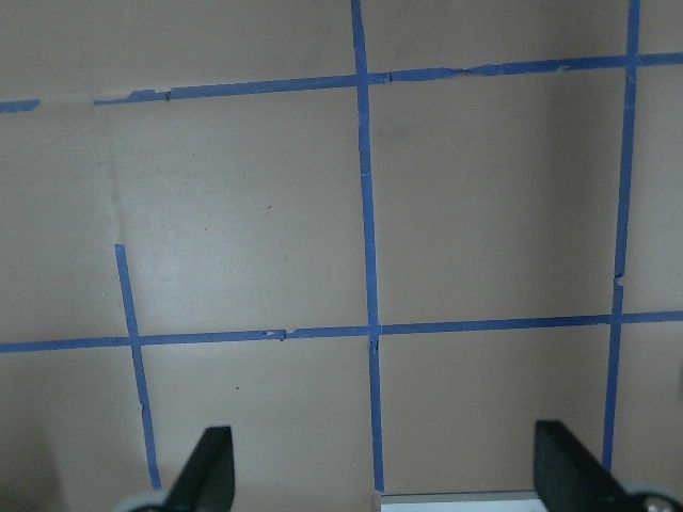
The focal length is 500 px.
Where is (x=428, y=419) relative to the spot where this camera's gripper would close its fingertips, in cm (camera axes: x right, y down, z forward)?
(7.7, 11.4, 35.9)

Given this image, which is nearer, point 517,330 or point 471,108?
point 471,108

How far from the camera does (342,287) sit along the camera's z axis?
19.32 inches

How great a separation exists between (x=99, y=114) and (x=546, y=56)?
41.0cm

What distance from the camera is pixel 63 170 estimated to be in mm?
476

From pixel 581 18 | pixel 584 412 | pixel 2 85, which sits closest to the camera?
pixel 581 18

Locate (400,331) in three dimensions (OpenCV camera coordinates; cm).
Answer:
(5.7, 7.6, 49.9)

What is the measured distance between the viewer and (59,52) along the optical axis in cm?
45.2

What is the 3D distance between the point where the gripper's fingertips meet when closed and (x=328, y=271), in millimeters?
331

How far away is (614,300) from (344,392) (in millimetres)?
283

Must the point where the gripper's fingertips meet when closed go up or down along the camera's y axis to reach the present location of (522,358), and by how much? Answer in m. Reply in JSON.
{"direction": "down", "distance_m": 0.046}

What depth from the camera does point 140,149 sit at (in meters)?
0.469

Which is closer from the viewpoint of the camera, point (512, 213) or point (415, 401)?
point (512, 213)

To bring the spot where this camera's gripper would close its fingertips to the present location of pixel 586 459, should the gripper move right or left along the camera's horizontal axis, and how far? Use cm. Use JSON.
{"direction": "right", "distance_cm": 4.7}

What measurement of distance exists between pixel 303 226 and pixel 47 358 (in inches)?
12.16

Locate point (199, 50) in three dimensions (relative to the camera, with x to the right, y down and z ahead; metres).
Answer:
(-0.130, -0.185, 0.447)

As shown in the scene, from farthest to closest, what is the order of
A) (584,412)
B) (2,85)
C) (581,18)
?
(584,412) > (2,85) > (581,18)

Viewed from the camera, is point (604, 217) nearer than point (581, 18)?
No

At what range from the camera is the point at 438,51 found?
0.439 meters

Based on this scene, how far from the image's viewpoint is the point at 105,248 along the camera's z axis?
492 mm

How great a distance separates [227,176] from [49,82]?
0.185 metres

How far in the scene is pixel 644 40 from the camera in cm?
42.9

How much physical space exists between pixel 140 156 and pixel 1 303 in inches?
8.62

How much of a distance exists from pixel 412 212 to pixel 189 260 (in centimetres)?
22.3

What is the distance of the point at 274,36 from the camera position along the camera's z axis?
44.1cm

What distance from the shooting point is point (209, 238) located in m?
0.485

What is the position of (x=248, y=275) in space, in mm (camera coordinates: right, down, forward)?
(-95, 19, 492)
